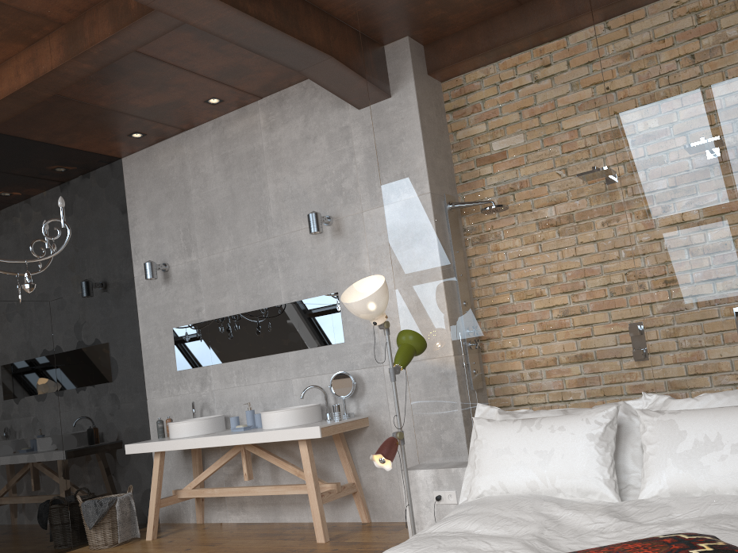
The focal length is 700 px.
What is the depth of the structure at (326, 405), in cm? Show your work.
Endpoints: (301, 392), (331, 418)
Physical size ≈ 28.8 cm
Size in pixels = √((331 − 301)² + (418 − 392)²) = 40 px
Distance from the camera = focal length × physical size ÷ size in pixels = 700 × 28.8 ÷ 40 = 504.0 cm
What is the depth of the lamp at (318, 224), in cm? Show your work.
Endpoints: (308, 221), (332, 221)
Physical size ≈ 18.0 cm
Size in pixels = 332 − 308 = 24 px
Distance from the camera = focal length × physical size ÷ size in pixels = 700 × 18.0 ÷ 24 = 525.0 cm
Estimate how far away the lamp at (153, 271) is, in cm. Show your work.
Endpoints: (144, 267), (169, 267)
Physical size ≈ 22.1 cm
Size in pixels = 169 − 144 = 25 px
Distance from the camera = focal length × physical size ÷ size in pixels = 700 × 22.1 ÷ 25 = 618.8 cm
